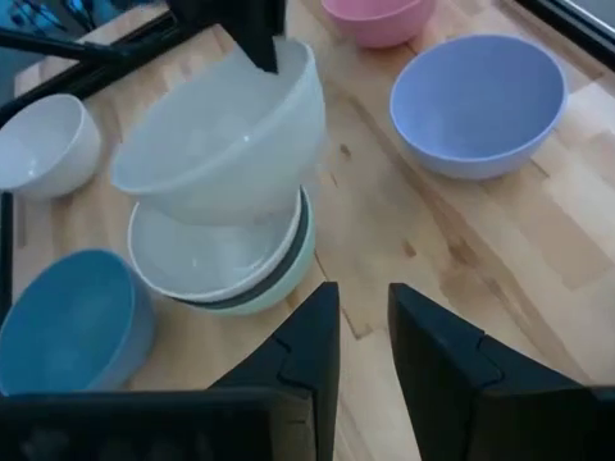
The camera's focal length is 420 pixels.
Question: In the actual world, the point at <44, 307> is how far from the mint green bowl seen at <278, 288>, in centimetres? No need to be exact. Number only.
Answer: 26

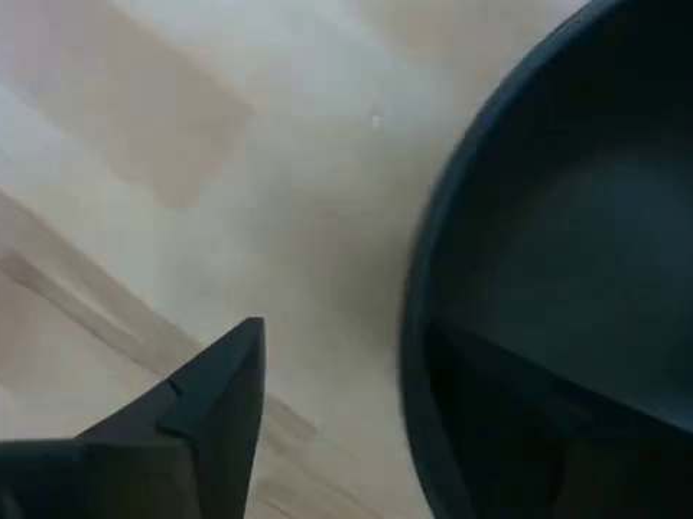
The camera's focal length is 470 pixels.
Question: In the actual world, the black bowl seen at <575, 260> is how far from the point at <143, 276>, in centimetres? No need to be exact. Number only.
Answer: 14

